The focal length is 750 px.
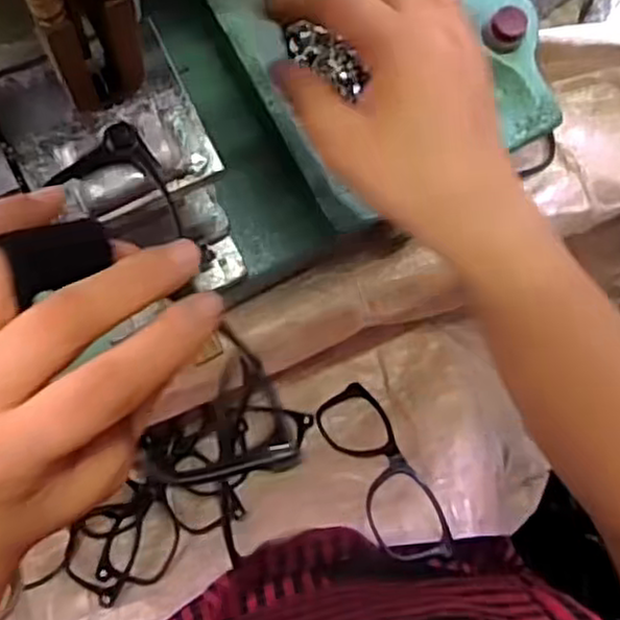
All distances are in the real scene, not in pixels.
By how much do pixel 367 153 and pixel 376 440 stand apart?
1.036 feet

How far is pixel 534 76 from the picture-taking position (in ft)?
1.514

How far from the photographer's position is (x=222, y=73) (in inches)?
18.28

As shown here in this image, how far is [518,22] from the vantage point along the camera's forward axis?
0.449 m

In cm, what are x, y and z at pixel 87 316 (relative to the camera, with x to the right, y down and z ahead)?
(-7.1, 0.2, 23.5)

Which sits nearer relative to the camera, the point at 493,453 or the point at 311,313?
the point at 311,313

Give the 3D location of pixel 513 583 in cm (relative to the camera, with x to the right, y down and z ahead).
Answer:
(10.2, 13.8, 39.4)

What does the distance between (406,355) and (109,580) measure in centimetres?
29.0

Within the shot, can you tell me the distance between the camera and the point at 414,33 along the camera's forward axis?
31.7 centimetres

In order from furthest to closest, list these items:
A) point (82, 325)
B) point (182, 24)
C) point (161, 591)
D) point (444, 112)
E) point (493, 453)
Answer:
point (493, 453) > point (161, 591) > point (182, 24) > point (444, 112) > point (82, 325)

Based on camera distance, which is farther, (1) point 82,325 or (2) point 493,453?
(2) point 493,453

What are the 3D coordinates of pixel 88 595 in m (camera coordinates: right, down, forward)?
(-0.161, 0.207, 0.540)

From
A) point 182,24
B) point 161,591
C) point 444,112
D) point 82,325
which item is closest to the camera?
point 82,325

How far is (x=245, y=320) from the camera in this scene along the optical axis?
471 millimetres

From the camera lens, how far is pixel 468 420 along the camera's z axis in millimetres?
605

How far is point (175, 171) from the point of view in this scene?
0.956 ft

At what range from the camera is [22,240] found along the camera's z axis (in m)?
0.238

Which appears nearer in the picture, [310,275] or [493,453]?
[310,275]

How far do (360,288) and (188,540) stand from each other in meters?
0.241

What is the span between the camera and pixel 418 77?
31.5cm

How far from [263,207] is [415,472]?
0.758 feet

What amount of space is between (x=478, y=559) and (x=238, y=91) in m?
0.386

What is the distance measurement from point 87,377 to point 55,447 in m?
0.023
